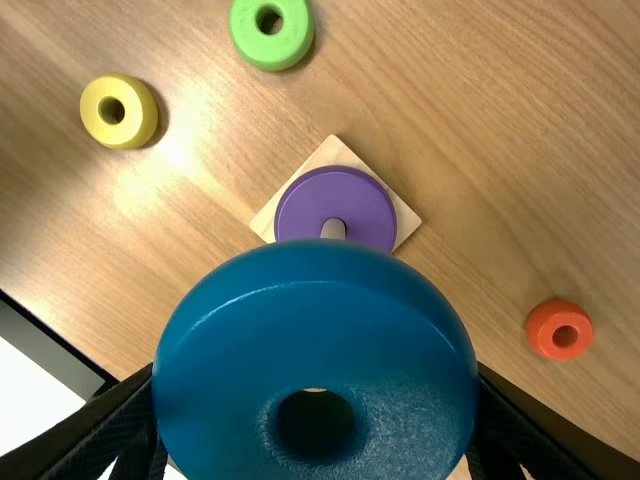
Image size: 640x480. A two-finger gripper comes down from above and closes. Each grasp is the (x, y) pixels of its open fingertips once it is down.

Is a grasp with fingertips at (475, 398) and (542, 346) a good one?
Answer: No

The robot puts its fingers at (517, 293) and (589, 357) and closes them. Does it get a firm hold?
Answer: Yes

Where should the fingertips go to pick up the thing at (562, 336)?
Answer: [[520, 355], [587, 293]]

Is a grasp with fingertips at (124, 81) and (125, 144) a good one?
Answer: No

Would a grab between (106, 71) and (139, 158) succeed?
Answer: Yes

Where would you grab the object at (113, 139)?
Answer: [[123, 164], [126, 59]]

